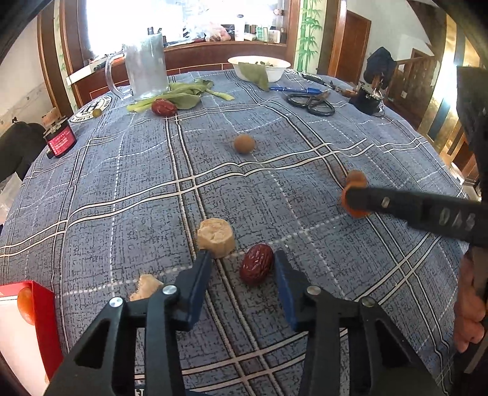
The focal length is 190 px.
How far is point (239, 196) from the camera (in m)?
0.159
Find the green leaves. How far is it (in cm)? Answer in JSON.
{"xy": [183, 97], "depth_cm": 26.4}
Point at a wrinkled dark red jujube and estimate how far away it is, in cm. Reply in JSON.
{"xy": [256, 268], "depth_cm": 11.0}
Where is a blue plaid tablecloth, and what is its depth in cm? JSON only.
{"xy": [122, 189], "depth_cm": 16.2}
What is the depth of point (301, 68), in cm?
83.1
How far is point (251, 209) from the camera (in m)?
0.151
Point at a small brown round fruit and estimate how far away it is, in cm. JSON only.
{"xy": [244, 144], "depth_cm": 18.7}
